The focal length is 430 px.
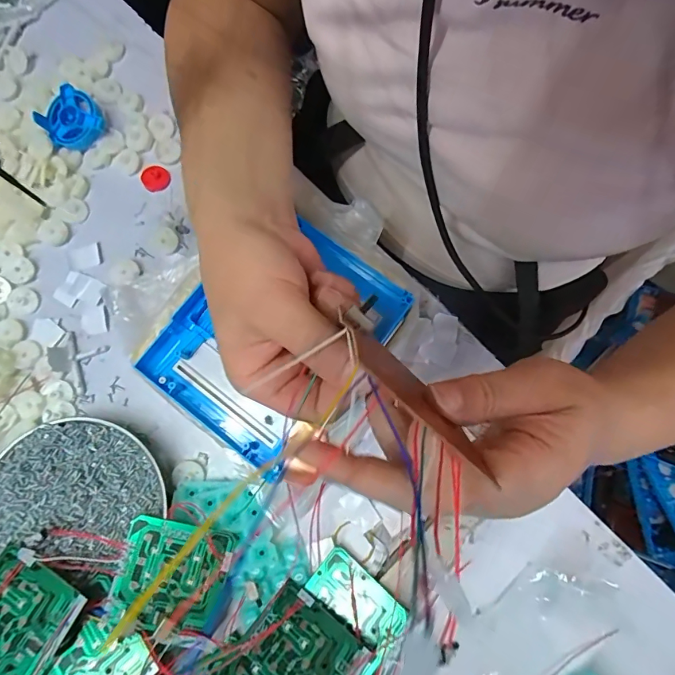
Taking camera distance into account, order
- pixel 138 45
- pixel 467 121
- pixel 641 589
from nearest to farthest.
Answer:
pixel 467 121 → pixel 641 589 → pixel 138 45

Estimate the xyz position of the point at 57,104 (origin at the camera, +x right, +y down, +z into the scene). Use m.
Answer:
(-0.244, -0.203, 0.378)

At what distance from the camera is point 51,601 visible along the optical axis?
0.278m

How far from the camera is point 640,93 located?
187 mm

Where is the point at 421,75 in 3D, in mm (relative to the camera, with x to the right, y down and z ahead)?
(45, -140, 231)

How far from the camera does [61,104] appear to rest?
0.377m

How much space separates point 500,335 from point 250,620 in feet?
1.077

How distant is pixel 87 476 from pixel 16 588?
76mm

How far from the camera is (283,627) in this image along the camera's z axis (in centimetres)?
28.9

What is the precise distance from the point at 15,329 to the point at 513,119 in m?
0.396

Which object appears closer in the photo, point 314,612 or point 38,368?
point 314,612

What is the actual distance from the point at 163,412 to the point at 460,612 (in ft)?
0.871

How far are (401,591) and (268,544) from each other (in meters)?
0.099

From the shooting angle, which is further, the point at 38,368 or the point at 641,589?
the point at 38,368

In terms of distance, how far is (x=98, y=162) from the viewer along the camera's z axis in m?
0.385

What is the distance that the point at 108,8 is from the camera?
414 mm

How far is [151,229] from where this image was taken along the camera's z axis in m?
0.376

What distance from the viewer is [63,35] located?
0.411m

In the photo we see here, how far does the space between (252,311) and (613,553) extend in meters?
0.313

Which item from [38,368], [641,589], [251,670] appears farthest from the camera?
[38,368]

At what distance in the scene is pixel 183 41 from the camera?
0.963 ft

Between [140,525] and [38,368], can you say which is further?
[38,368]

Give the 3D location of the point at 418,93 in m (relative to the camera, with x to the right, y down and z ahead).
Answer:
(0.045, -0.135, 0.239)
